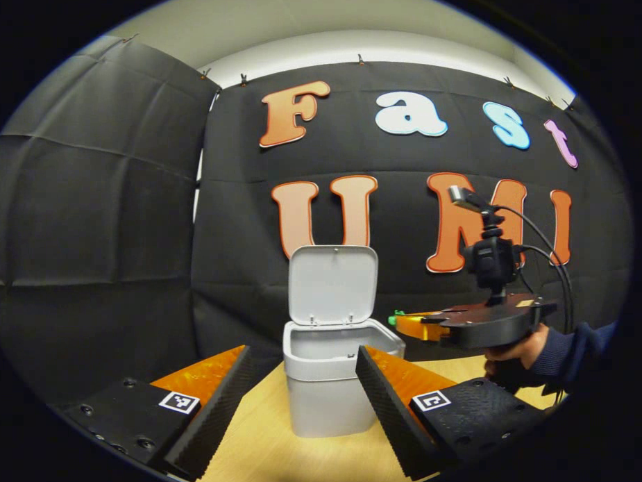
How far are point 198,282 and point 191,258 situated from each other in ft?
0.33

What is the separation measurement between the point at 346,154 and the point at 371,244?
1.103 feet

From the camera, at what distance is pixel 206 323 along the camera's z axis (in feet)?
2.20

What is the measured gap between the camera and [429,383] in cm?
8.2

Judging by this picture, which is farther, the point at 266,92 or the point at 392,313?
the point at 266,92

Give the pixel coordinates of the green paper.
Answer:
[392, 318]

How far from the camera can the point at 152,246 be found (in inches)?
20.97

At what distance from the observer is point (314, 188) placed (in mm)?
686

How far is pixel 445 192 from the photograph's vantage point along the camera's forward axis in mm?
579

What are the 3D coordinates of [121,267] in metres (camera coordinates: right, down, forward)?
(-0.539, 0.081, 0.417)

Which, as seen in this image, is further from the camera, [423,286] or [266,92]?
[266,92]

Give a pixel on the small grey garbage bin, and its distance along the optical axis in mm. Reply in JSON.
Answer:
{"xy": [333, 381], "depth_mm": 298}

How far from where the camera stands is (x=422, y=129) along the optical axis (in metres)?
0.60

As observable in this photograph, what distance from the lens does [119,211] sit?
42.0 cm

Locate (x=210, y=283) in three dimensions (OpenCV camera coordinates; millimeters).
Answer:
(-380, 166, 688)

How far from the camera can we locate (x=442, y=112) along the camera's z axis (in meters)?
0.58

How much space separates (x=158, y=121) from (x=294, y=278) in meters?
0.77

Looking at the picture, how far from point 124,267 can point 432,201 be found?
2.984ft
